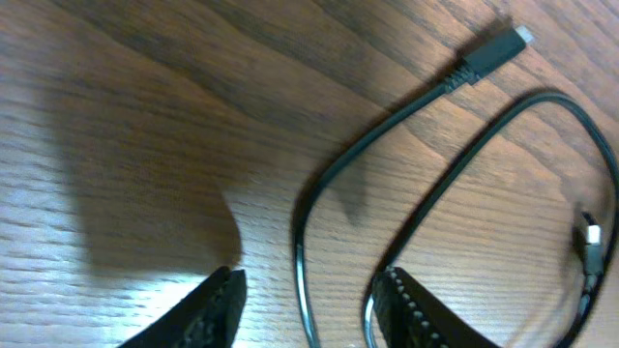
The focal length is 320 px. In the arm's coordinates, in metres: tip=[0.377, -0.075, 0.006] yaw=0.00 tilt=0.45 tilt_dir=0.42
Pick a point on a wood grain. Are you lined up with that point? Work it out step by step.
Wood grain: pixel (184, 102)
Going straight down, the gripper lands at: (291, 259)
Error right in the image ≈ -0.030 m
Error up in the image ≈ 0.054 m
Image right, in the arm's axes = (cos(yaw), sin(yaw)) = (cos(0.00), sin(0.00)) = (1.000, 0.000)
Image up, in the arm's axes = (-sin(yaw), cos(yaw)) = (0.000, 1.000)
Move = error right * image right + error up * image up = -0.030 * (1.000, 0.000) + 0.054 * (0.000, 1.000) = (-0.030, 0.054) m
Goal = tip + move = (0.377, -0.075) + (-0.030, 0.054) = (0.347, -0.021) m
Length of the move = sqrt((-0.030)^2 + 0.054^2) = 0.062 m
Lined up (within 0.02 m)? 0.062 >= 0.02, so no
